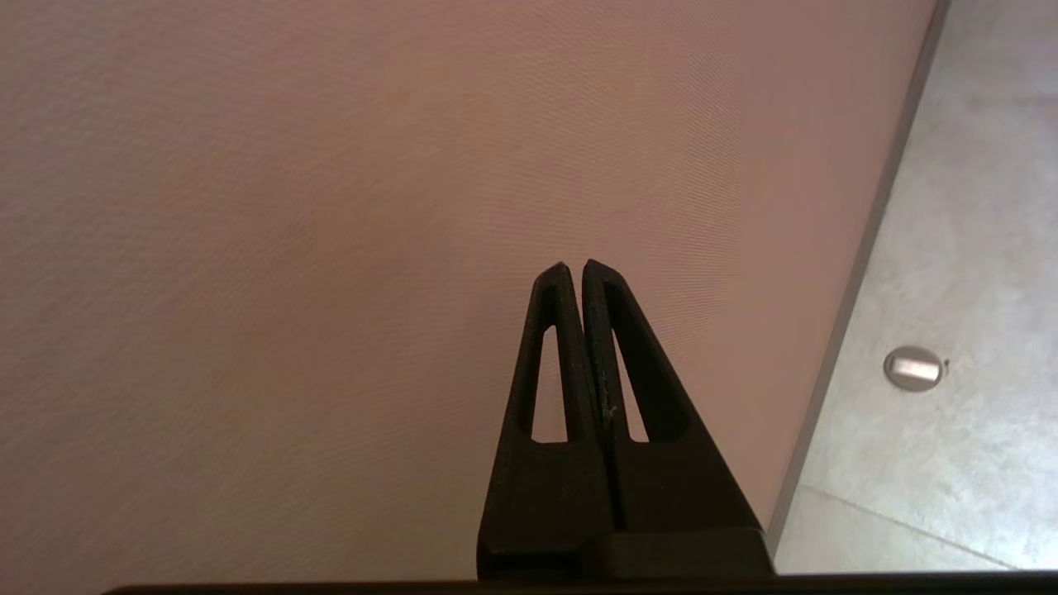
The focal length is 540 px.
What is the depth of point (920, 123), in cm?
78.6
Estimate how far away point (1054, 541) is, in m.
0.540
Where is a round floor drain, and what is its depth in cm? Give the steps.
Position in the image: (912, 368)
Endpoints: (903, 389), (923, 348)
Size in pixels = sqrt((923 - 903)^2 + (389 - 348)^2) = 46 px
Physical size: about 5.9 cm
Distance = focal length * physical size / size in pixels = 540 * 5.9 / 46 = 69.3 cm
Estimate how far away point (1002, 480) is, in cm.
57.8
